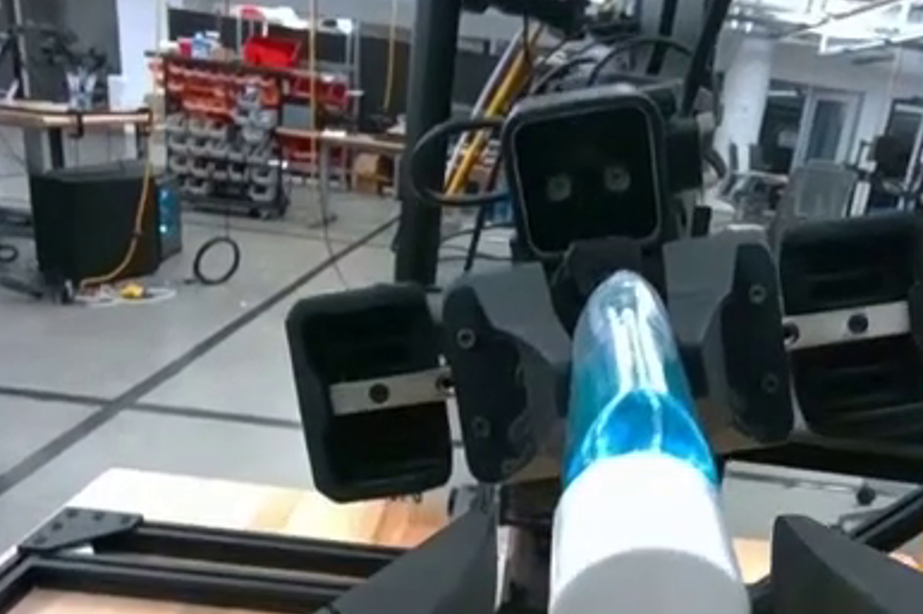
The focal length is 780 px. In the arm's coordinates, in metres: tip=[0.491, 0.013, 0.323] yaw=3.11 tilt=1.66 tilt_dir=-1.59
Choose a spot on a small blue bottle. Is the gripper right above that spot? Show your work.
Small blue bottle: pixel (646, 591)
Spot straight below the gripper: (638, 543)
Gap right in the image ~ -0.001 m
Gap up in the image ~ -0.023 m
Image right, in the arm's axes = (cos(yaw), sin(yaw)) = (cos(3.11), sin(3.11)) = (-1.000, 0.032)
Image up, in the arm's axes = (-sin(yaw), cos(yaw)) = (-0.032, -1.000)
Move = gap right * image right + gap up * image up = -0.001 * (-1.000, 0.032) + (-0.023) * (-0.032, -1.000) = (0.002, 0.023) m
New position = tip + move = (0.491, 0.013) + (0.002, 0.023) = (0.493, 0.036) m
Length of the move = sqrt(0.002**2 + 0.023**2) = 0.023 m
Lined up (within 0.02 m)? 0.023 >= 0.02, so no
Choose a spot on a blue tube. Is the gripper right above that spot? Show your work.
Blue tube: pixel (632, 393)
Spot straight below the gripper: (638, 543)
Gap right in the image ~ -0.003 m
Gap up in the image ~ 0.009 m
Image right, in the arm's axes = (cos(yaw), sin(yaw)) = (cos(3.11), sin(3.11)) = (-1.000, 0.032)
Image up, in the arm's axes = (-sin(yaw), cos(yaw)) = (-0.032, -1.000)
Move = gap right * image right + gap up * image up = -0.003 * (-1.000, 0.032) + 0.009 * (-0.032, -1.000) = (0.003, -0.009) m
New position = tip + move = (0.491, 0.013) + (0.003, -0.009) = (0.494, 0.004) m
Length of the move = sqrt(0.003**2 + (-0.009)**2) = 0.009 m
Lined up (within 0.02 m)? 0.009 < 0.02, so yes
